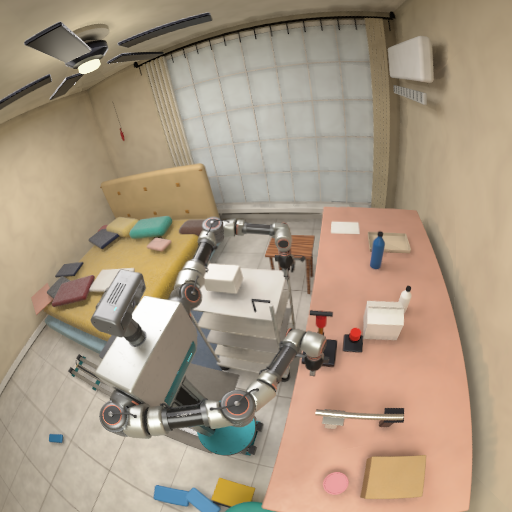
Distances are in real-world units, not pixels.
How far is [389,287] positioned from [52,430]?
3.431 metres

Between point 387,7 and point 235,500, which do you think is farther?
point 387,7

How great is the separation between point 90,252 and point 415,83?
182.10 inches

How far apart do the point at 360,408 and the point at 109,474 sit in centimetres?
217.4

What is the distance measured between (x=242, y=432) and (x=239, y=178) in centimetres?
315.0

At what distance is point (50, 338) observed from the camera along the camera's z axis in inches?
106.22

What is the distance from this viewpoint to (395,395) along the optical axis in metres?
0.883

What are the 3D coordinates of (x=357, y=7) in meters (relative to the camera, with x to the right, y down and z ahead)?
(1.081, -2.645, 1.625)

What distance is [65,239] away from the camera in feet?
10.852

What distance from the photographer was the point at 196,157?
11.508ft

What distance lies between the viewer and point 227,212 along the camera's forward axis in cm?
384.6

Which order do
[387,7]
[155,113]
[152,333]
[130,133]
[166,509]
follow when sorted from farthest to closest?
[130,133]
[155,113]
[387,7]
[166,509]
[152,333]

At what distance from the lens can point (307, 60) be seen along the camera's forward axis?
2.256 m

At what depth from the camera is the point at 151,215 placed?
3.674 metres

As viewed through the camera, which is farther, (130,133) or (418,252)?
(130,133)

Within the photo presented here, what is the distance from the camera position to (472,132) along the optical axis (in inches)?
37.34

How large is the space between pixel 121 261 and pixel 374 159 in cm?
341.7

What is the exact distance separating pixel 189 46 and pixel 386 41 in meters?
2.386

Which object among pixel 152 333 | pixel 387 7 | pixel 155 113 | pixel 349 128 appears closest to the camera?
pixel 152 333

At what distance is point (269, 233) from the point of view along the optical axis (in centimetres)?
118.6

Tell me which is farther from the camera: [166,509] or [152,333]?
[166,509]

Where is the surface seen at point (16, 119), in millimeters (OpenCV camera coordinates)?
(-3405, -1941, 2084)

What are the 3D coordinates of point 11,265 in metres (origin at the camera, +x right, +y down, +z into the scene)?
(-3.401, 0.132, 2.380)
